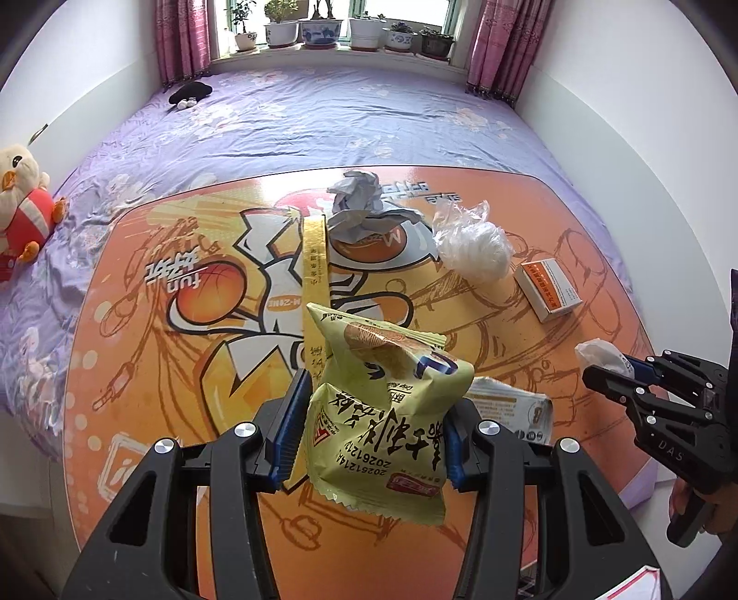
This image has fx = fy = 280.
Let me know the depth of the point at (228, 219). Reply in plain English.
About 22.8 cm.

Please estimate how far the point at (320, 295) lies from the point at (210, 115). Reply in plain English.
Close to 121.2 cm.

What's nearer the camera in this picture, the point at (372, 362) or the point at (210, 115)? Reply in plain English.
I'd say the point at (372, 362).

How far off is the point at (270, 250) from the point at (372, 362)? Reply in plain English.
I'd say 15.2 cm.

What's the distance from my viewpoint to the point at (155, 339)? Reply in plain English.
Maybe 16.1 cm.

Give me the range from the camera to the point at (270, 250). Reply in plain English.
Approximately 21.1 cm.

